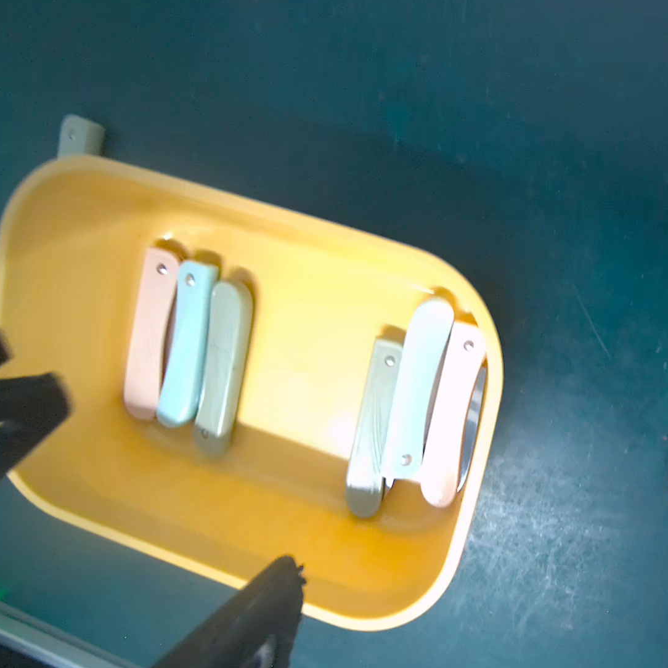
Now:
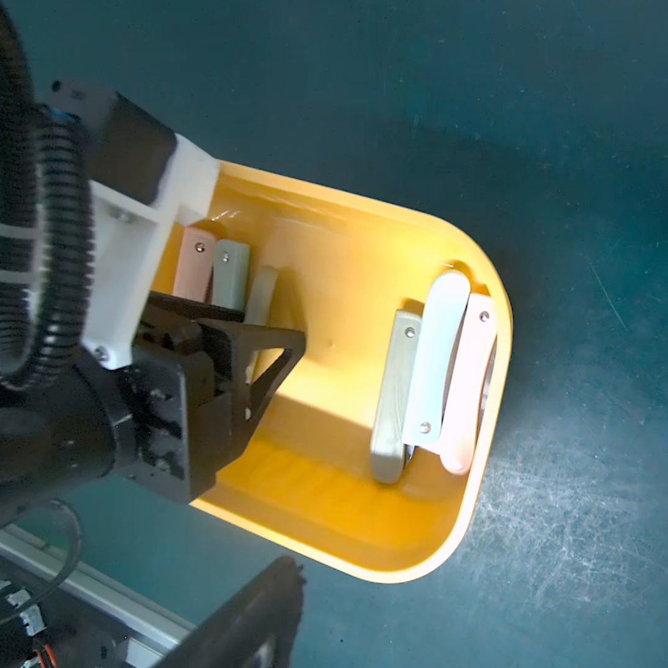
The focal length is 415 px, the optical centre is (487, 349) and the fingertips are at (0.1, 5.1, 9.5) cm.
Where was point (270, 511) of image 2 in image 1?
[229, 551]
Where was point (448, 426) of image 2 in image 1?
[430, 457]
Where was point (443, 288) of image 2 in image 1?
[426, 316]
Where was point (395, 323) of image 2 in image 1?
[374, 351]
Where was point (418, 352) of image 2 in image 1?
[398, 381]
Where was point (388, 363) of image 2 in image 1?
[366, 392]
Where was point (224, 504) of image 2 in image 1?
[175, 546]
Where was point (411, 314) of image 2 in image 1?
[391, 342]
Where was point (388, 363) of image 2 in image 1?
[366, 392]
